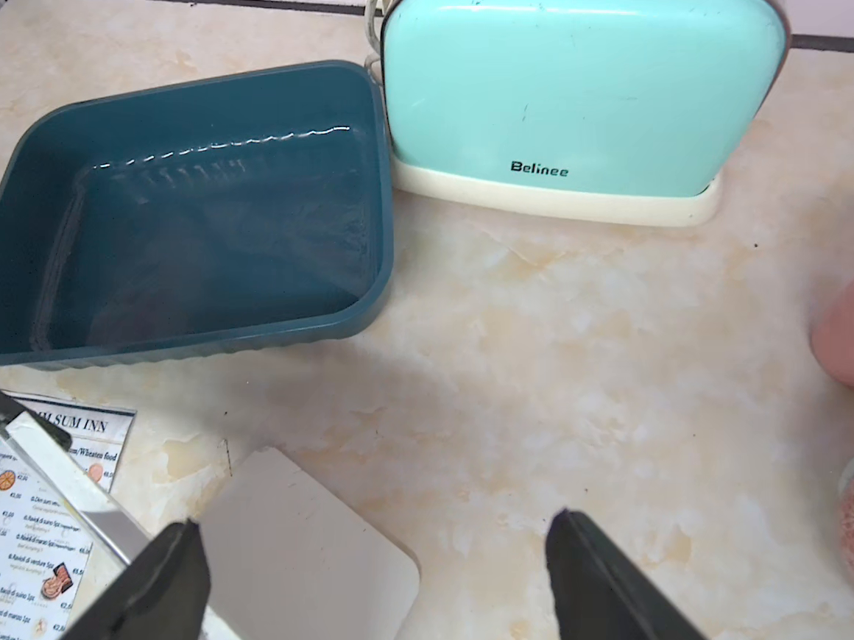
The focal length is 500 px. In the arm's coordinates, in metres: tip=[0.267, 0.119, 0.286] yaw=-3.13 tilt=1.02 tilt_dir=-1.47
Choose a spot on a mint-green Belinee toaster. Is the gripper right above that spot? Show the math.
Mint-green Belinee toaster: at (582, 57)
Where the gripper would land: (440, 579)
Error right in the picture ≈ 0.110 m
Error up in the picture ≈ 0.258 m
Picture right, in the arm's axes = (cos(yaw), sin(yaw)) = (cos(-3.13), sin(-3.13)) = (-1.000, -0.012)
Picture up, in the arm's axes = (-sin(yaw), cos(yaw)) = (0.012, -1.000)
Move = error right * picture right + error up * picture up = 0.110 * (-1.000, -0.012) + 0.258 * (0.012, -1.000) = (-0.107, -0.259) m
Goal = tip + move = (0.267, 0.119) + (-0.107, -0.259) = (0.160, -0.140) m
Length of the move = sqrt((-0.107)^2 + (-0.259)^2) = 0.280 m
Lined up (within 0.02 m)? 0.280 >= 0.02, so no
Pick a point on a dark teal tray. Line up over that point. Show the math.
Dark teal tray: at (190, 229)
Where the gripper would land: (440, 579)
Error right in the picture ≈ -0.229 m
Error up in the picture ≈ 0.277 m
Picture right, in the arm's axes = (cos(yaw), sin(yaw)) = (cos(-3.13), sin(-3.13)) = (-1.000, -0.012)
Picture up, in the arm's axes = (-sin(yaw), cos(yaw)) = (0.012, -1.000)
Move = error right * picture right + error up * picture up = -0.229 * (-1.000, -0.012) + 0.277 * (0.012, -1.000) = (0.232, -0.274) m
Goal = tip + move = (0.267, 0.119) + (0.232, -0.274) = (0.499, -0.155) m
Length of the move = sqrt(0.232^2 + (-0.274)^2) = 0.359 m
Lined up already (within 0.02 m)? 0.359 >= 0.02, so no
